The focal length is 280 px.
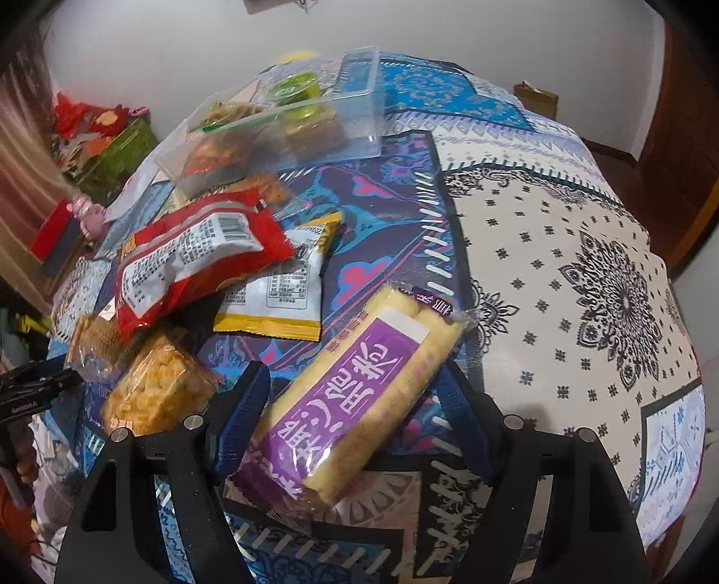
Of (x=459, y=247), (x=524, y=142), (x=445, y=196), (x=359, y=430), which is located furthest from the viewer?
(x=524, y=142)

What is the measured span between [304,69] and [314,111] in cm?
35.3

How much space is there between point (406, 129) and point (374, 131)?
59 millimetres

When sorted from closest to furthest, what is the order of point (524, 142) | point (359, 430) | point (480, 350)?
point (359, 430), point (480, 350), point (524, 142)

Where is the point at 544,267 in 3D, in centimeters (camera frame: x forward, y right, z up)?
(12.8, 10.9, 1.7)

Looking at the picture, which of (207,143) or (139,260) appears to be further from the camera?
(207,143)

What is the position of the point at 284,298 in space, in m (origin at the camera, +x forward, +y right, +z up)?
(0.149, -0.036, 0.000)

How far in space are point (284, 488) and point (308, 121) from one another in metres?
0.251

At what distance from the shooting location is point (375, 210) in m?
0.188

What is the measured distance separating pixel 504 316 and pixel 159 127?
77.45 inches

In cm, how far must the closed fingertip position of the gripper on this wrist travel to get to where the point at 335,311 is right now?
3.7

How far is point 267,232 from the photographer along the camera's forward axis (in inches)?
5.90

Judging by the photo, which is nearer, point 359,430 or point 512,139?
point 359,430

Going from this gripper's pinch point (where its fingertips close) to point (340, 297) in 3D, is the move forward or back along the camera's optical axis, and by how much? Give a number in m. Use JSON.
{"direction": "forward", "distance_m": 0.024}

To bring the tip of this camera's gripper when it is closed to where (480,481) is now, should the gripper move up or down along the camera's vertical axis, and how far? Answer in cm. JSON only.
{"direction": "down", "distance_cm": 3.8}

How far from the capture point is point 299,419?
0.092 metres

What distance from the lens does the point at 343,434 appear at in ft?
0.292

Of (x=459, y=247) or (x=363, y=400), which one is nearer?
(x=363, y=400)

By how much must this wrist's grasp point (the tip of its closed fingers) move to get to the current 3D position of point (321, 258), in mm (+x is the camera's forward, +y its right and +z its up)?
(33, -19, 60)

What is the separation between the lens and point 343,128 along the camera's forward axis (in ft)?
0.683

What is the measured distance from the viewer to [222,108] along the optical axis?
231 mm

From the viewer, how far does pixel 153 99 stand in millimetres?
995

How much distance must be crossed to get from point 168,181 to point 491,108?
0.493 m

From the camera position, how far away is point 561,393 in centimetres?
9.4

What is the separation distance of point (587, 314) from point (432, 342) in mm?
94

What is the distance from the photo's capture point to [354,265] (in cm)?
16.3

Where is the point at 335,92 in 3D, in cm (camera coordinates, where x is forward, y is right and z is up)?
(31.0, -2.2, 28.6)
